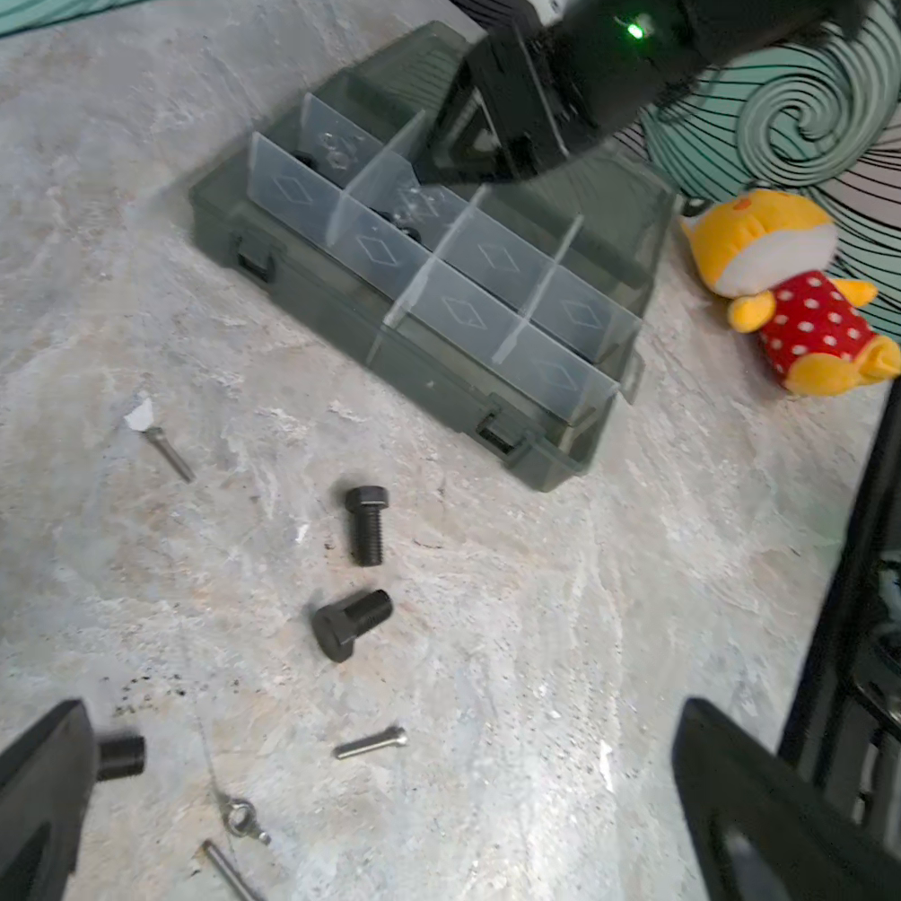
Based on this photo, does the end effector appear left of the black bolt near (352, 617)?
No

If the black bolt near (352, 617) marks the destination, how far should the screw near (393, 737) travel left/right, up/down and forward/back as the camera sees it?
Left 2.1 centimeters, up 5.2 centimeters and forward 1.0 centimeters

